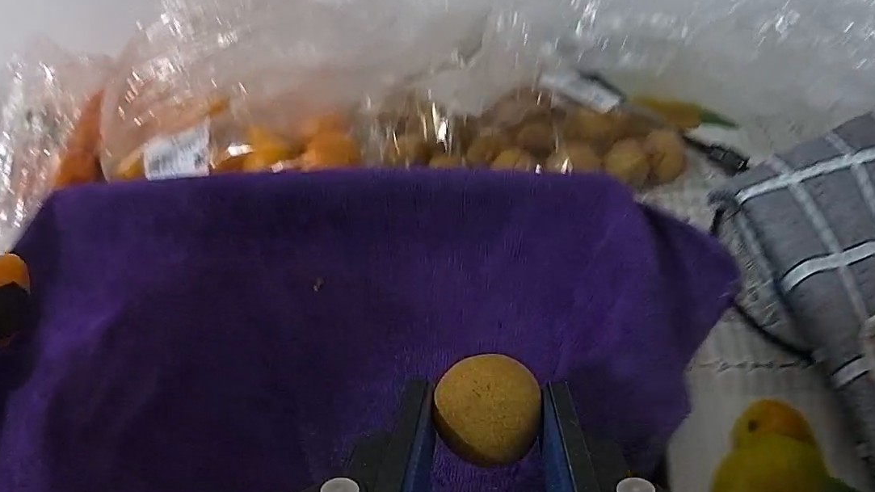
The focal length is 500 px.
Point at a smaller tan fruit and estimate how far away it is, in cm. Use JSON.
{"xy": [487, 408], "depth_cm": 10.7}
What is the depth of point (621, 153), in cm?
23.0
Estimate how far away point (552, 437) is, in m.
0.097
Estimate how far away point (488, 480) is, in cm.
15.1
